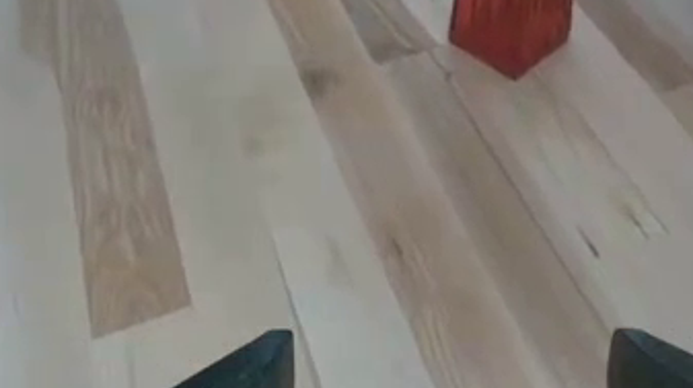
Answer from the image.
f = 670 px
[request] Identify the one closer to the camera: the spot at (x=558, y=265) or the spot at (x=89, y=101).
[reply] The spot at (x=558, y=265)
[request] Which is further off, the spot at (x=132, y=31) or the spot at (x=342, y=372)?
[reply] The spot at (x=132, y=31)
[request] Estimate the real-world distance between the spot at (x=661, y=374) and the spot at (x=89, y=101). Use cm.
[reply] About 37 cm
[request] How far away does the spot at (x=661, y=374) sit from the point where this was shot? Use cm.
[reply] About 9 cm
